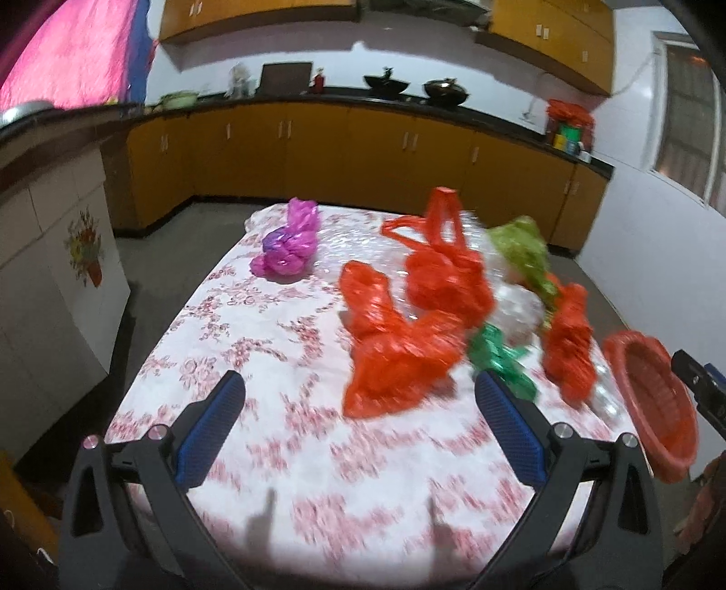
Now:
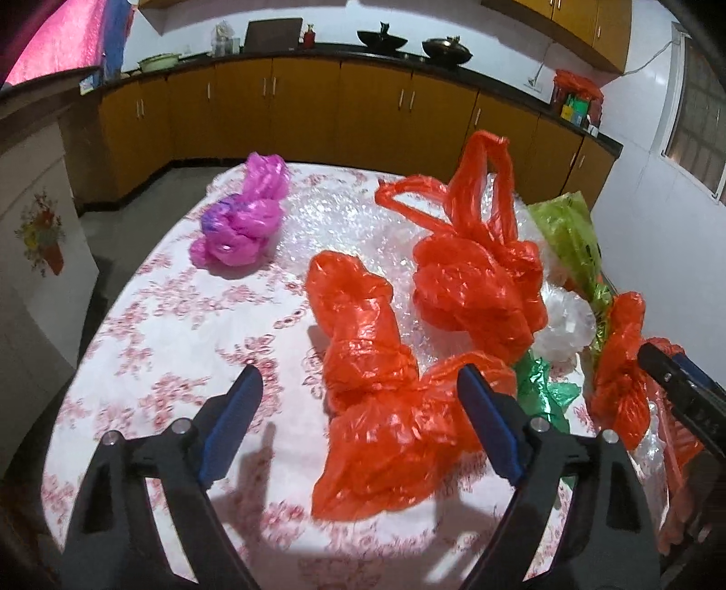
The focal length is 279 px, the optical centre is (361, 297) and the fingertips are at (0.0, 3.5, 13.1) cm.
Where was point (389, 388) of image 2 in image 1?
[388, 330]
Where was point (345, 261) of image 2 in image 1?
[362, 265]
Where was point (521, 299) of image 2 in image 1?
[470, 285]
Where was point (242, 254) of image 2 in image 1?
[292, 267]
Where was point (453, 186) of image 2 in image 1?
[427, 221]
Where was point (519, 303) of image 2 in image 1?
[469, 287]
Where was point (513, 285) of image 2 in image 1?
[464, 276]
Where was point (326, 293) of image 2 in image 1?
[351, 284]
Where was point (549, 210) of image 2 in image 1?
[504, 232]
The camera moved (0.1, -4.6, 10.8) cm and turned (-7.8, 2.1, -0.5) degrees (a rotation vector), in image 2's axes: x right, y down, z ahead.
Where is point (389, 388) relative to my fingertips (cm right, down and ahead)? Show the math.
Match in image 1: (388, 330)
Lens distortion: small
Corrected for the turn = (388, 330) rotated by (7.8, -2.1, 0.5) degrees = (377, 292)
Parallax in y = 292 - 388 = -96 px
Pixels from centre = 292 - 297 = -5 px
Depth = (focal length * move down - pixels from centre * move ahead) / parallax = (279 * (-4.6) - (-5) * 10.8) / (-96) = (-1283.4 - (-54)) / (-96) = -1229.4 / (-96) = 12.8 cm
Right of the camera ~ 1.4 cm
Down from the camera ~ 4.4 cm
From the fingertips = (right, down, depth) - fingertips = (1.4, 4.4, 12.8) - (0.0, 3.5, 13.1) = (1.4, 0.9, -0.3) cm
Between the fingers? yes
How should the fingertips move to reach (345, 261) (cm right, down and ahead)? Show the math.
Match in image 1: (362, 265)
Lens distortion: small
Corrected for the turn = (362, 265) rotated by (7.8, -2.1, 0.5) degrees = (352, 226)
Parallax in y = 226 - 261 = -35 px
Pixels from centre = 226 - 297 = -71 px
Depth = (focal length * move down - pixels from centre * move ahead) / parallax = (279 * (-4.6) - (-71) * 10.8) / (-35) = (-1283.4 - (-766.8)) / (-35) = -516.6 / (-35) = 14.8 cm
Right of the camera = (x - centre x) * depth / focal length = (345 - 361) * 14.8 / 279 = -0.8 cm
Down from the camera = (y - centre y) * depth / focal length = (261 - 297) * 14.8 / 279 = -1.9 cm
From the fingertips = (right, down, depth) - fingertips = (-0.8, -1.9, 14.8) - (0.0, 3.5, 13.1) = (-0.8, -5.4, 1.7) cm
Between the fingers? no
